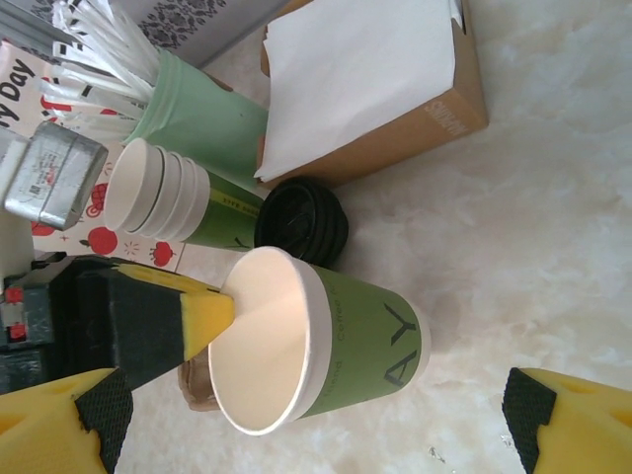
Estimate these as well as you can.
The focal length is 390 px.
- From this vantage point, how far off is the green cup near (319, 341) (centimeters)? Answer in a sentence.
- The green cup near (319, 341) is at a depth of 16.0 cm.
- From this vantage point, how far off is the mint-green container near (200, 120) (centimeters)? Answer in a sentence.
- The mint-green container near (200, 120) is at a depth of 39.3 cm.
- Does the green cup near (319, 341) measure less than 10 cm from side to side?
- Yes.
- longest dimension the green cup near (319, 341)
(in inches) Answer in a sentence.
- The longest measurement of the green cup near (319, 341) is around 4.5 in.
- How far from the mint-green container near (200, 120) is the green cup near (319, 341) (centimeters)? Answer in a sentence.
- The real-world distance between the green cup near (319, 341) and the mint-green container near (200, 120) is approximately 30.8 cm.
